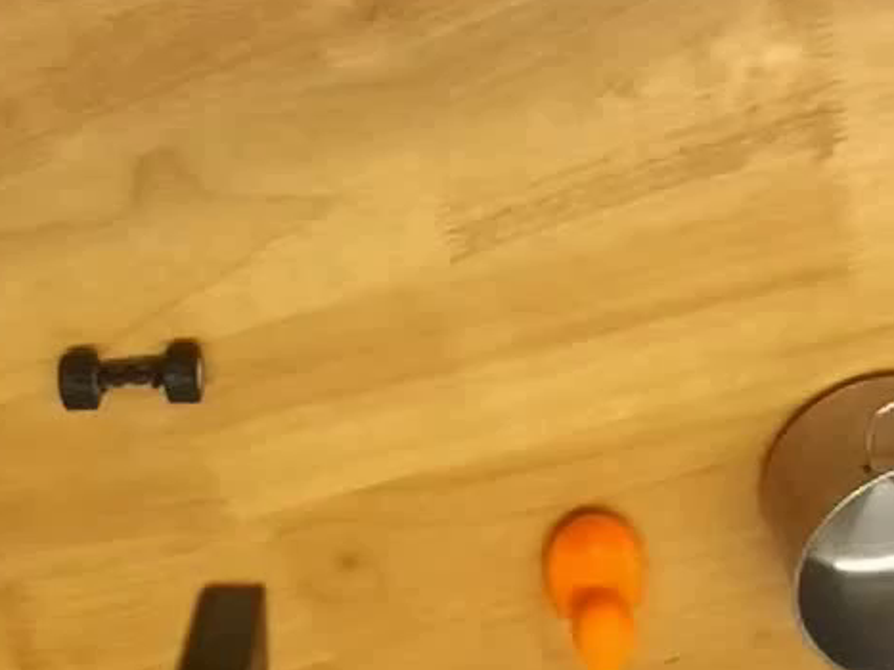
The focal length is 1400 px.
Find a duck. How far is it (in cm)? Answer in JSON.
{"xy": [592, 575], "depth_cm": 52.1}
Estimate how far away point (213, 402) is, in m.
0.515
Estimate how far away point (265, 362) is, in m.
0.506
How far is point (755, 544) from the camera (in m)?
0.546
